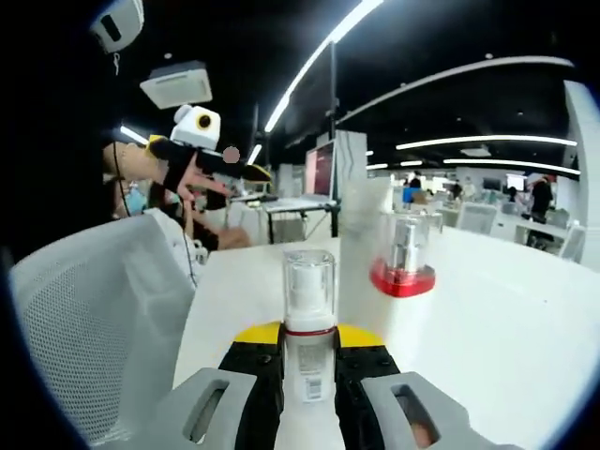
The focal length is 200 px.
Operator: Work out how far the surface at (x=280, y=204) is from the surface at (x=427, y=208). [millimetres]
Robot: About 2342 mm apart.
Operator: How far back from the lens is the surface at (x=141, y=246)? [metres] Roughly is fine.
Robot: About 0.23 m from the camera.
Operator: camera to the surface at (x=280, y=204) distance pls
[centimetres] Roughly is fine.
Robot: About 78 cm from the camera.
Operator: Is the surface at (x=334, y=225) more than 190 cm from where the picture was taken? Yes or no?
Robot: no
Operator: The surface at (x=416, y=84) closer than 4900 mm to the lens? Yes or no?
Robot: yes
